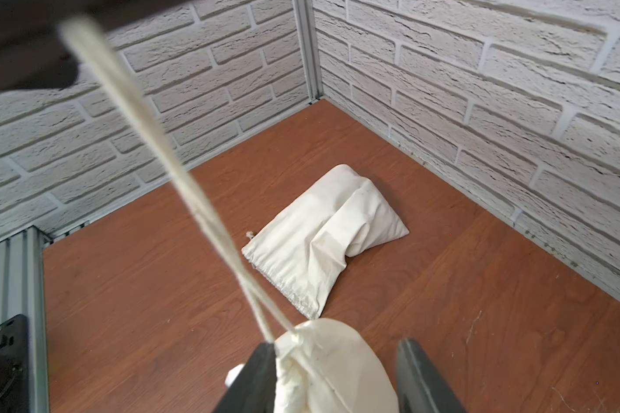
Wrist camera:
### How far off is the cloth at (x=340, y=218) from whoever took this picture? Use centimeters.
46.9

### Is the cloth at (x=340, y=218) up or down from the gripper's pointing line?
down

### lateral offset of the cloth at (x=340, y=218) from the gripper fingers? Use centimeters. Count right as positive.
-0.1

